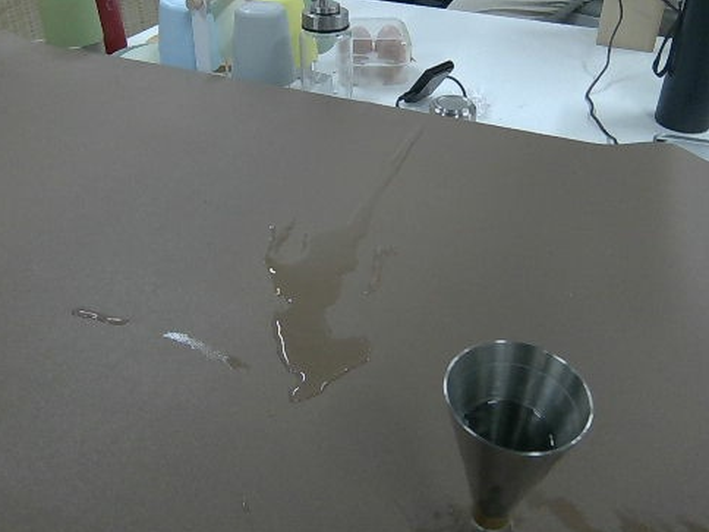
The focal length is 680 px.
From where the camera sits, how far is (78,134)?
24.37 inches

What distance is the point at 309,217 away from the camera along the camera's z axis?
0.512m

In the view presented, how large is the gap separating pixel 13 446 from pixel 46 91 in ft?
1.521

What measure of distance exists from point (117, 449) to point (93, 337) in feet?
0.288

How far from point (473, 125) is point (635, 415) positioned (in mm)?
353

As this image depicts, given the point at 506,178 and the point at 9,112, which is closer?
the point at 506,178

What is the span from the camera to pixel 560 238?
1.618 feet

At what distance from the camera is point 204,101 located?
678 mm

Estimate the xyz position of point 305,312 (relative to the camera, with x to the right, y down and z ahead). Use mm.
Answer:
(-30, 29, 425)

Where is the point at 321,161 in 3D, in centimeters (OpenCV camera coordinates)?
(-2.8, -8.9, 58.1)

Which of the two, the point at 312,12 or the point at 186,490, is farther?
the point at 312,12

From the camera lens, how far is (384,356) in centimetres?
39.6

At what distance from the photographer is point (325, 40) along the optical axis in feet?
2.373

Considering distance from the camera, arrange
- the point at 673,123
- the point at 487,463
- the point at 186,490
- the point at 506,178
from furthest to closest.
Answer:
the point at 673,123
the point at 506,178
the point at 186,490
the point at 487,463

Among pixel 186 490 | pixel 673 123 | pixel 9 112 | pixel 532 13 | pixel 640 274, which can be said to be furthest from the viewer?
pixel 532 13

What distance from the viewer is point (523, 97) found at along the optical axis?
94.7 centimetres

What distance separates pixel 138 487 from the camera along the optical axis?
326 mm

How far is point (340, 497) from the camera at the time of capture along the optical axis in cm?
32.2

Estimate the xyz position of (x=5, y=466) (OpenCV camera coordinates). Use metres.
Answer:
(-0.169, 0.097, 0.334)

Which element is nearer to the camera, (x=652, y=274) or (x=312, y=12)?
(x=652, y=274)

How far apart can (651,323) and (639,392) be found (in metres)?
0.062

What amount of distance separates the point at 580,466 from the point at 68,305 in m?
0.314

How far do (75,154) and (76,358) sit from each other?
0.257 meters
